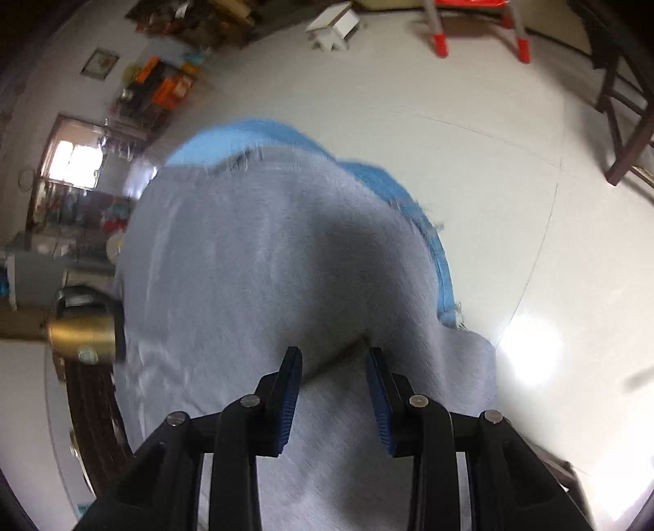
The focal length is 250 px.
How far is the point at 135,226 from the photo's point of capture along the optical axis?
365 millimetres

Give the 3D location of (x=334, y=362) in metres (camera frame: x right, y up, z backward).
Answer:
(0.002, -0.041, -0.135)

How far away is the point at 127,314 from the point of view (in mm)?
346

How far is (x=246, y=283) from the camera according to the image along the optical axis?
165 mm

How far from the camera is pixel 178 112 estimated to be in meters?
2.137

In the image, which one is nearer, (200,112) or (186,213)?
(186,213)

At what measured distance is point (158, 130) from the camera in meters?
2.527

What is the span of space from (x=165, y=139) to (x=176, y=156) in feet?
10.021

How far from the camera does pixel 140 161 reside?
270.1cm

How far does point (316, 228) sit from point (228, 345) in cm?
10.5

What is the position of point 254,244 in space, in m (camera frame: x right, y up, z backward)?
(-0.054, 0.030, -0.167)

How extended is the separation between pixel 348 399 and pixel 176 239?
0.245 meters

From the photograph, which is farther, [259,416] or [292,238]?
[292,238]

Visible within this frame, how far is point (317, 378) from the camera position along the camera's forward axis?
139 mm

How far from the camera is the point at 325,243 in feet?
0.479

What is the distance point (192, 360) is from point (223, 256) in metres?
0.103

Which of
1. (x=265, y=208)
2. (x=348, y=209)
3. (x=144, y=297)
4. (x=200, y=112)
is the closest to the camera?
(x=348, y=209)

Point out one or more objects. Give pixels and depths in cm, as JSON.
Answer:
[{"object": "grey cloth", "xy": [253, 262], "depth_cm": 16.5}]
